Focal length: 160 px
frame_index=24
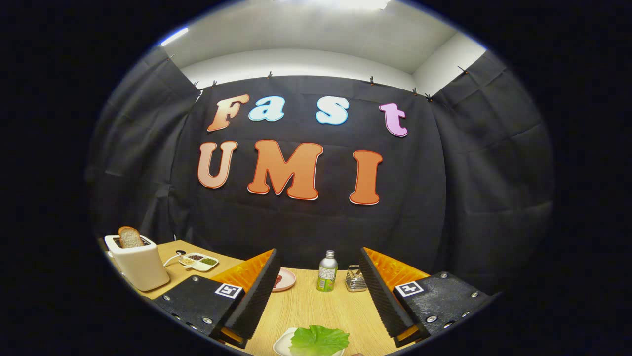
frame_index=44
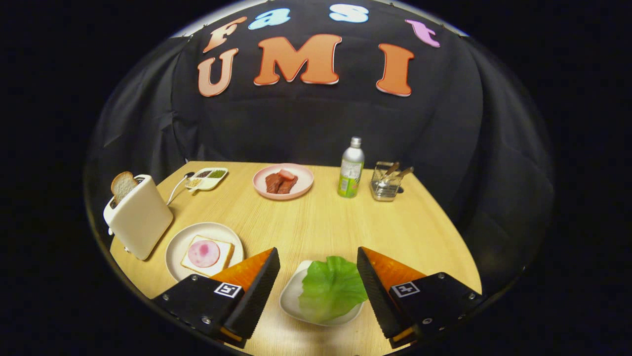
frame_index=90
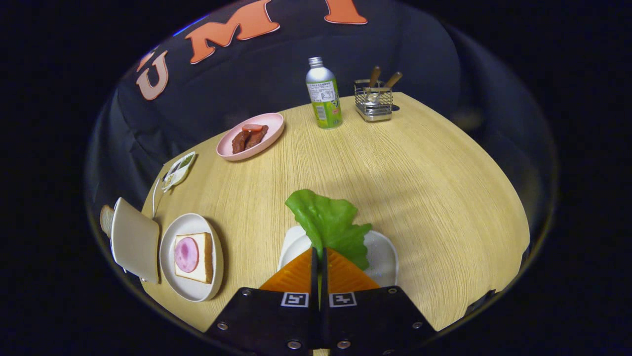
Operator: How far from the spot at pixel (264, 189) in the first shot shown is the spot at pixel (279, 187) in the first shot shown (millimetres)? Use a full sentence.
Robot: The spot at pixel (279, 187) in the first shot shown and the spot at pixel (264, 189) in the first shot shown sit about 82 mm from each other.
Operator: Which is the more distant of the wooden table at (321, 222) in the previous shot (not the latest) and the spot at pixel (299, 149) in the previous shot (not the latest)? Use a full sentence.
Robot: Out of the wooden table at (321, 222) in the previous shot (not the latest) and the spot at pixel (299, 149) in the previous shot (not the latest), the one further from the camera is the spot at pixel (299, 149) in the previous shot (not the latest).
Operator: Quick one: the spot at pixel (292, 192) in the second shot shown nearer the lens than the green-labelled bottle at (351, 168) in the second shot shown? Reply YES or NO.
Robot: NO
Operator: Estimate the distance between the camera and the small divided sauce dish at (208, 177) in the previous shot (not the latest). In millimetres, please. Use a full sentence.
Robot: The camera depth at the small divided sauce dish at (208, 177) in the previous shot (not the latest) is 533 mm.
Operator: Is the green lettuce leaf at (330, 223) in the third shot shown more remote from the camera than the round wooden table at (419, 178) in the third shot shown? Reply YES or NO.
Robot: NO
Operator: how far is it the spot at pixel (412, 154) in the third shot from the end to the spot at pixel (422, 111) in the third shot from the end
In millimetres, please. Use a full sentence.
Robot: The vector from the spot at pixel (412, 154) in the third shot from the end to the spot at pixel (422, 111) in the third shot from the end has a length of 440 mm.
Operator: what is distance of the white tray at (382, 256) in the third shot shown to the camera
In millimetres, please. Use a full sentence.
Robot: The depth of the white tray at (382, 256) in the third shot shown is 161 mm.
